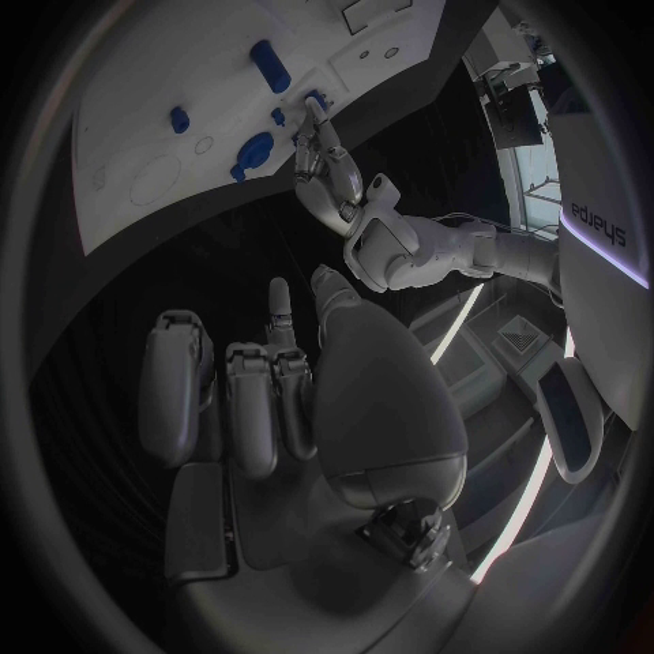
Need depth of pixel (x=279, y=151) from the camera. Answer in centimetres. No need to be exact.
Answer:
It's roughly 29 centimetres from the lens.
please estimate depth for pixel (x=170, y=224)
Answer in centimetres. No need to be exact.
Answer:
Somewhere near 23 centimetres.
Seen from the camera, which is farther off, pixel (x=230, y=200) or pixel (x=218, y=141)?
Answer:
My answer is pixel (x=230, y=200).
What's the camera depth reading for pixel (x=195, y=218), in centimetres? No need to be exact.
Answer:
Around 29 centimetres.
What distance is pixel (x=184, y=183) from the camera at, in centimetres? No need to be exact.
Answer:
Around 17 centimetres.
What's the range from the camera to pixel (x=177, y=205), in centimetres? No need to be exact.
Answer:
I'd estimate 21 centimetres.
